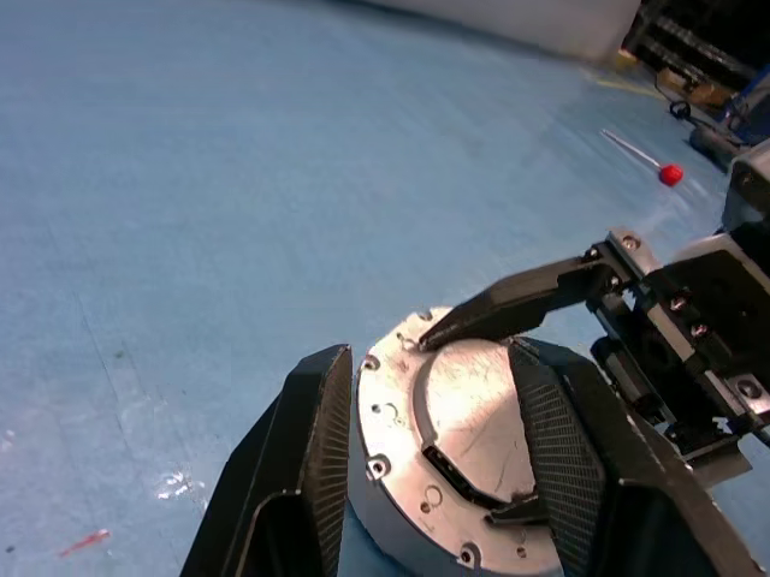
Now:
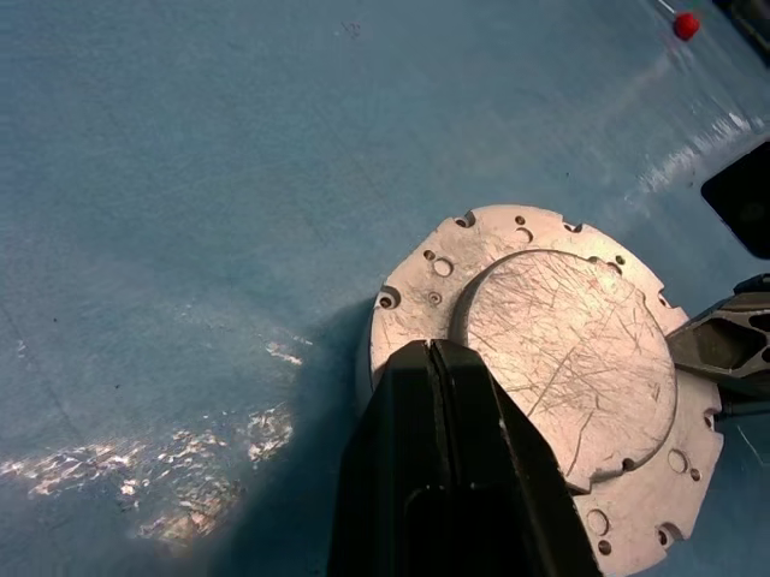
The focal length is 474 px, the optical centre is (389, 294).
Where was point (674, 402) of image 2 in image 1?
hidden
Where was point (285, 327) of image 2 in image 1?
hidden
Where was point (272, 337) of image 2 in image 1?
hidden
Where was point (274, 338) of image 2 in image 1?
hidden
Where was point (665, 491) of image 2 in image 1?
hidden
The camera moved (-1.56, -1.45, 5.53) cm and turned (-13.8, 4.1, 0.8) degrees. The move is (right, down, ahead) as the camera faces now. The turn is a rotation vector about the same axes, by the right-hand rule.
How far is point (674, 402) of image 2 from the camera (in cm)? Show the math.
In image 1: hidden, so can't triangulate
Estimated depth ≈ 11.9 cm
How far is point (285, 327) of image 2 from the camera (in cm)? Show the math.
In image 1: hidden, so can't triangulate
Estimated depth ≈ 13.5 cm
